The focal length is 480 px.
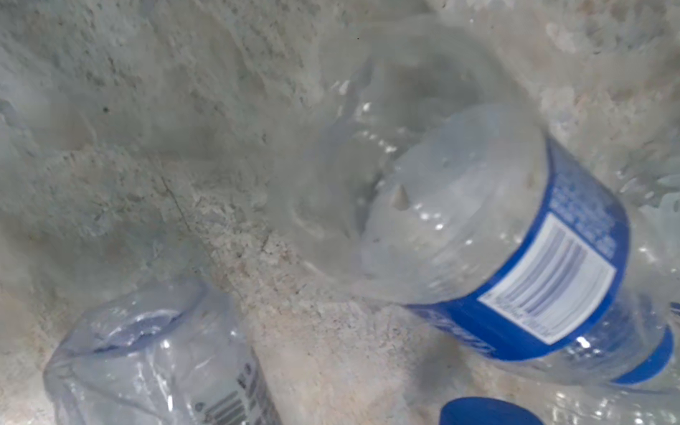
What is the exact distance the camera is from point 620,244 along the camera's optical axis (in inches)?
5.88

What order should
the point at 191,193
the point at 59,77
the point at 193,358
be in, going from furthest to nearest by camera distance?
the point at 191,193 → the point at 59,77 → the point at 193,358

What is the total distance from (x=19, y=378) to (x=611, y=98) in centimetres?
23.8

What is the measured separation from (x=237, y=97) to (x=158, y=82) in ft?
0.076

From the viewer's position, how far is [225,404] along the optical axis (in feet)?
0.325

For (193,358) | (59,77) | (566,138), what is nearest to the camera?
(193,358)

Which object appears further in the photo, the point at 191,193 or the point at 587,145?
the point at 587,145

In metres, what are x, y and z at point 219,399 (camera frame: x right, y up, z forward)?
(-0.026, -0.038, 0.098)

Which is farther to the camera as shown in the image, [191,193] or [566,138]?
[566,138]

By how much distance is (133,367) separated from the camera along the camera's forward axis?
92 millimetres

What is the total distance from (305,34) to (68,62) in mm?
70

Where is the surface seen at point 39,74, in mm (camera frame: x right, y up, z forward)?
(-77, 34, 116)

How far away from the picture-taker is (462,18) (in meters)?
0.187

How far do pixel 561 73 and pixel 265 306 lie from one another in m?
0.140

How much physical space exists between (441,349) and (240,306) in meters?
0.088

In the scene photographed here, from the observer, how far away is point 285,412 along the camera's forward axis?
163 millimetres

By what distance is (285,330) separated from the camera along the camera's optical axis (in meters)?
0.160

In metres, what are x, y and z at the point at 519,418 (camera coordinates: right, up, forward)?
(0.059, -0.067, 0.175)

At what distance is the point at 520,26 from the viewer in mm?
201

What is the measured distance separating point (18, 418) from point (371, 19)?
6.12 inches

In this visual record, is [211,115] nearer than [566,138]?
Yes

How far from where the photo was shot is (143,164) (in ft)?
0.430

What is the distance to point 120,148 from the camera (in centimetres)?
12.7
